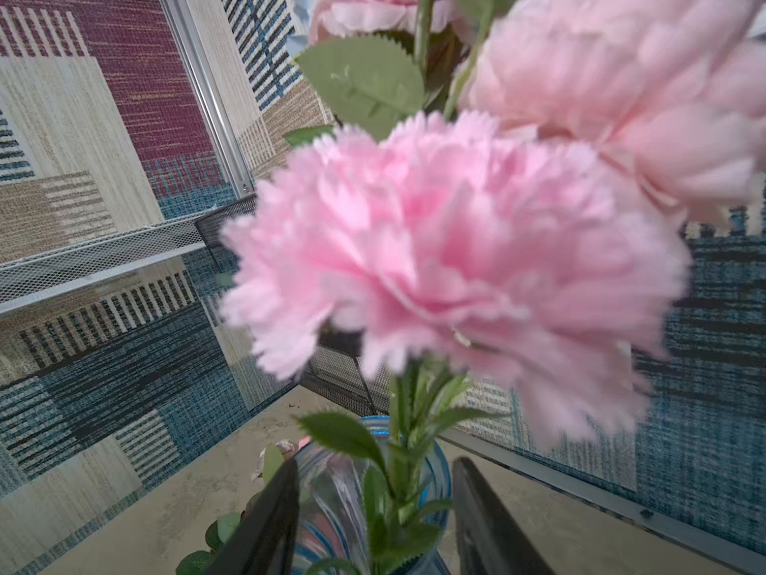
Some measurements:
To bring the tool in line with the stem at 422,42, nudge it right.
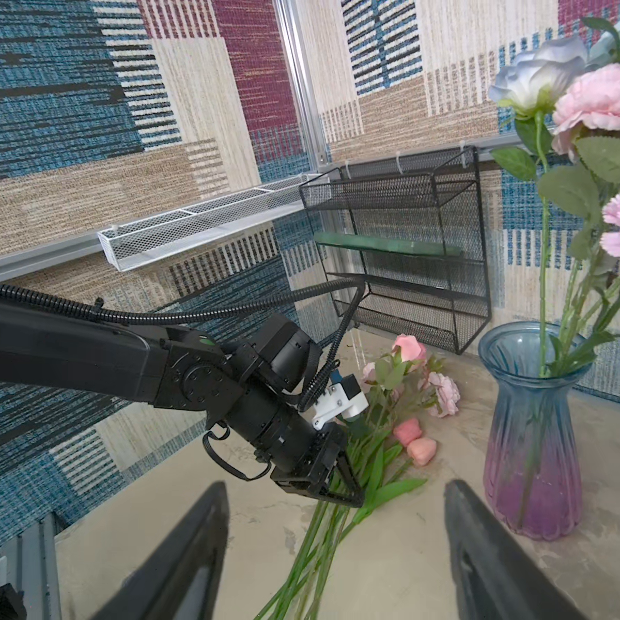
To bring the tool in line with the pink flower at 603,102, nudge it right.
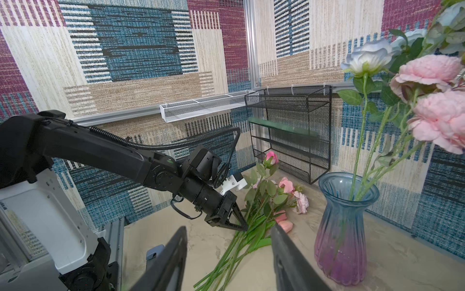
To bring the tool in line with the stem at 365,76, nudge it right.
